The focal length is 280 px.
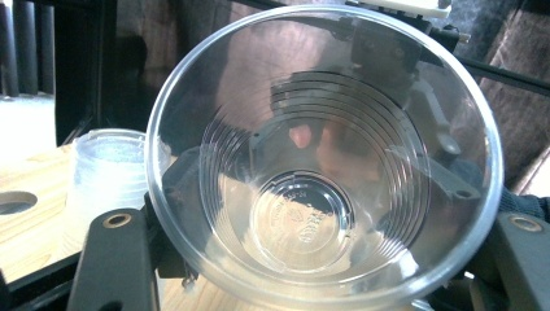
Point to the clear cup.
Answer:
(324, 156)

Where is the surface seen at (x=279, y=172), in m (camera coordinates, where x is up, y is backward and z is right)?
(-0.010, -0.162, 0.003)

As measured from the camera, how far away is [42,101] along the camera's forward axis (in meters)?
2.051

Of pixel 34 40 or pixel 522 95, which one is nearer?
pixel 522 95

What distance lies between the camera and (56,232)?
319 mm

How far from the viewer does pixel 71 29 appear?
3.643 feet

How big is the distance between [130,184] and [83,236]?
0.134 feet

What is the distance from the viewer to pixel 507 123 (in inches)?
43.94

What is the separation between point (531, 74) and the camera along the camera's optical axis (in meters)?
1.067

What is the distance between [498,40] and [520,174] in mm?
546

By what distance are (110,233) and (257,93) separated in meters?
0.103

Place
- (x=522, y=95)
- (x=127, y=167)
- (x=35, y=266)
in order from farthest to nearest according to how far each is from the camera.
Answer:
1. (x=522, y=95)
2. (x=35, y=266)
3. (x=127, y=167)

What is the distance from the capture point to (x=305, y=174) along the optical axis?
0.163m

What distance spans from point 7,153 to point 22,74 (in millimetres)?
866

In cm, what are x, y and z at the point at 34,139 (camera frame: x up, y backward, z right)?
(9.4, -157.2, -135.4)

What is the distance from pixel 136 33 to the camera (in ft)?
4.437

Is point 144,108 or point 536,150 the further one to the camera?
point 144,108

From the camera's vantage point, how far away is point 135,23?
1.334 metres
